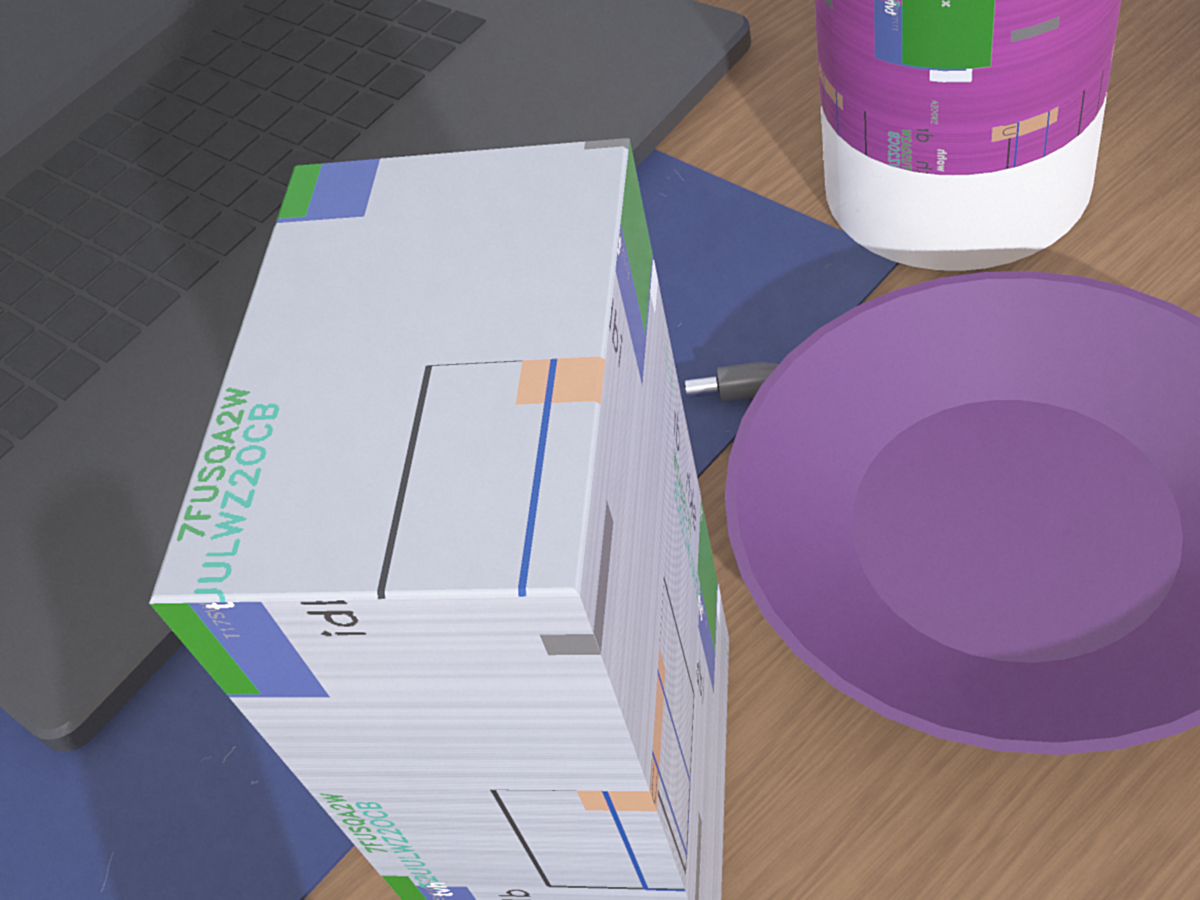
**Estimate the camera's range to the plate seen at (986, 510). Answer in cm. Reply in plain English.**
That's 36.8 cm.

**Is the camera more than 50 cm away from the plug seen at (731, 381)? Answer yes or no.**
No.

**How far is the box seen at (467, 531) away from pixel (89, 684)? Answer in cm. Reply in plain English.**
About 23.7 cm.

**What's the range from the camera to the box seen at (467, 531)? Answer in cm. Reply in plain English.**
18.0 cm, roughly.

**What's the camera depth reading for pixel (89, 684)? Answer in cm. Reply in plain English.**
The depth is 37.4 cm.

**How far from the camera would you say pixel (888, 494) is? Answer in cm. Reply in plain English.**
I'd estimate 37.7 cm.

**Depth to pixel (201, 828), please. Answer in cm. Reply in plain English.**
35.4 cm or so.

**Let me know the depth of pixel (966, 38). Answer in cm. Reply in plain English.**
The depth is 35.9 cm.

